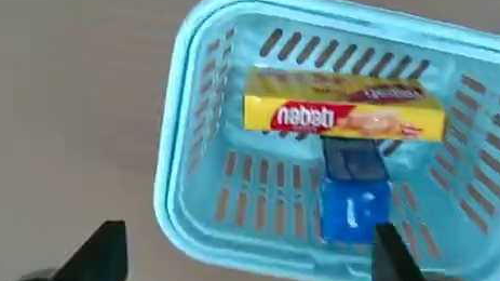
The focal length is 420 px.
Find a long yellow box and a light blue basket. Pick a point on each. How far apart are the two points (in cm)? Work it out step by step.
Long yellow box: pixel (328, 104), depth ≈ 40.7 cm
Light blue basket: pixel (477, 195), depth ≈ 41.1 cm
Offset across the image ≈ 17.3 cm
Depth offset = 41.1 − 40.7 = 0.4 cm
Total distance = √(offset across the image² + depth offset²) = √(17.3² + 0.4²) = 17.3 cm
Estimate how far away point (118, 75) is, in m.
0.494
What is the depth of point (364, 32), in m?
0.313
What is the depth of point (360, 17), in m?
0.298
